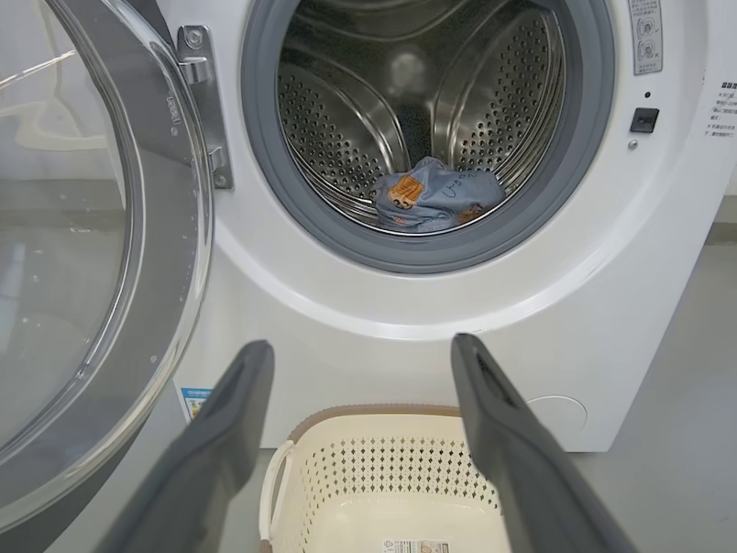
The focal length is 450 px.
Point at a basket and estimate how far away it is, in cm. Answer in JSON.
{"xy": [381, 528], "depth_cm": 53.5}
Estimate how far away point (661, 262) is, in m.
0.46
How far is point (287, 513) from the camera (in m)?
0.46
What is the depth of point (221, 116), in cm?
40.1
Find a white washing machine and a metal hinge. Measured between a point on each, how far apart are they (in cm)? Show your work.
White washing machine: pixel (369, 39), depth ≈ 66.7 cm
Metal hinge: pixel (194, 42), depth ≈ 37.0 cm
Offset across the image ≈ 20.9 cm
Depth offset = 66.7 - 37.0 = 29.7 cm
Distance = sqrt(offset across the image^2 + depth offset^2) = sqrt(20.9^2 + 29.7^2) = 36.3 cm
